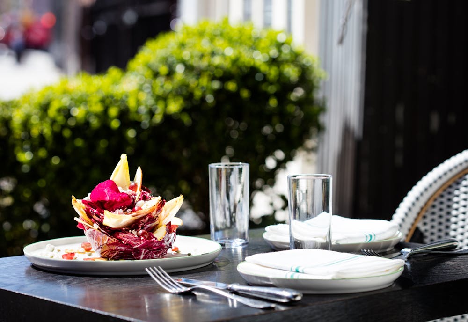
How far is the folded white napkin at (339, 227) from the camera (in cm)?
209.2
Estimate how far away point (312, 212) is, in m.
1.893
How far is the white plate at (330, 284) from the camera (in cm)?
177.8
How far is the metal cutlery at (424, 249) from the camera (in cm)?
205.3
